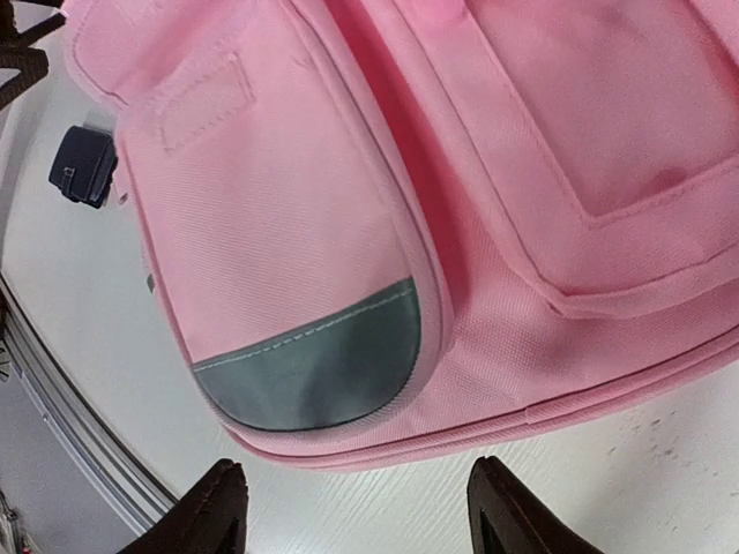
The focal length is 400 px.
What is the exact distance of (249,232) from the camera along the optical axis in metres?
0.119

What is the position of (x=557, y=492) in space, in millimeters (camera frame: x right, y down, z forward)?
(128, 140, 213)

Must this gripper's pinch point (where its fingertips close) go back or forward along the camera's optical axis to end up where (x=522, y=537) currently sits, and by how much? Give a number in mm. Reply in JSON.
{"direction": "back", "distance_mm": 40}

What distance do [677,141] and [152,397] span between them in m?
0.402

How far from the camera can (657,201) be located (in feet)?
0.255

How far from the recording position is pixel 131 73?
13.8 centimetres

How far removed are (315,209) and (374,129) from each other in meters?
0.027

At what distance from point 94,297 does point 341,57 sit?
38.7 centimetres

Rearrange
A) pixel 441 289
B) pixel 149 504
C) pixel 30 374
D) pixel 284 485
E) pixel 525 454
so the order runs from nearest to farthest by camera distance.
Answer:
pixel 441 289
pixel 525 454
pixel 284 485
pixel 149 504
pixel 30 374

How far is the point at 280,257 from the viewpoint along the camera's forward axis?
0.375ft

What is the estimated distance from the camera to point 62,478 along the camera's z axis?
0.395 metres

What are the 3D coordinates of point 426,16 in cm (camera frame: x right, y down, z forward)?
(1.8, -7.0, 9.0)

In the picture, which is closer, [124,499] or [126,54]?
[126,54]

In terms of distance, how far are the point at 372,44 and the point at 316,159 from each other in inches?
1.47

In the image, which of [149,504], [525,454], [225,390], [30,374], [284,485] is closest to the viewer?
[225,390]

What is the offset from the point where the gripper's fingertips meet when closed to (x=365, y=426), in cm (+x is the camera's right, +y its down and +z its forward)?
(-0.1, -1.0, 1.1)

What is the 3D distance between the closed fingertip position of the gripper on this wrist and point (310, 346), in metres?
0.040

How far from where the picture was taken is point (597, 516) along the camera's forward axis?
20.2cm

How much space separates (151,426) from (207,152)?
0.316m

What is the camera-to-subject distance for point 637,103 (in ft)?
0.263

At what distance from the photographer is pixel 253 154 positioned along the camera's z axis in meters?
0.115

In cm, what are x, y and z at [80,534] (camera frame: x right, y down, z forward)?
(-41.6, 38.1, 40.1)

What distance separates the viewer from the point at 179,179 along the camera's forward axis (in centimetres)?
13.0

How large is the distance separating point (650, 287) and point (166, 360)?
0.347m

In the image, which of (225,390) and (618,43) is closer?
(618,43)

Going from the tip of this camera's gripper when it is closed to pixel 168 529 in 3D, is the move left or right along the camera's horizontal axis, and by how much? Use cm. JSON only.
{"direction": "left", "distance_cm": 4.0}
